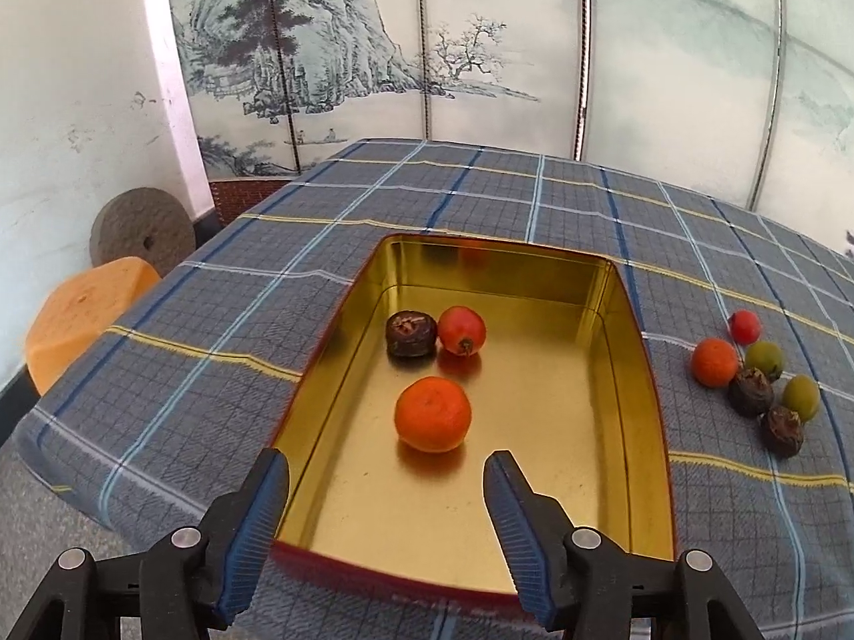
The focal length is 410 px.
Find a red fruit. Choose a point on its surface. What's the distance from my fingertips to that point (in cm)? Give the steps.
Where the fingertips would meet: at (382, 456), depth ≈ 13.1 cm
Red fruit: at (461, 330), depth ≈ 25.3 cm
Ahead = object depth - fingertip depth = 25.3 - 13.1 = 12.2 cm
Right of the fingertips ≈ 4.9 cm
Down from the fingertips ≈ -4.7 cm
Straight-line distance = sqrt(ahead^2 + right^2 + down^2) = sqrt(12.2^2 + 4.9^2 + (-4.7)^2) = 14.0 cm
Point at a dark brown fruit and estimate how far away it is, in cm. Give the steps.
Position in the image: (409, 330)
Edges: (385, 334), (436, 334)
Apparent span = 436 - 385 = 51 px
True span ≈ 3.3 cm
Distance from the camera = focal length * true span / apparent span = 410 * 3.3 / 51 = 26.5 cm
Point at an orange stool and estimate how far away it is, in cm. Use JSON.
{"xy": [87, 303], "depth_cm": 67.5}
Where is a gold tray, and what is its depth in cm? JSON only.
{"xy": [561, 390], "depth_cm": 24.3}
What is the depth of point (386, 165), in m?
0.58
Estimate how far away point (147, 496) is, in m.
0.20
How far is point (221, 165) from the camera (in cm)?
149.4
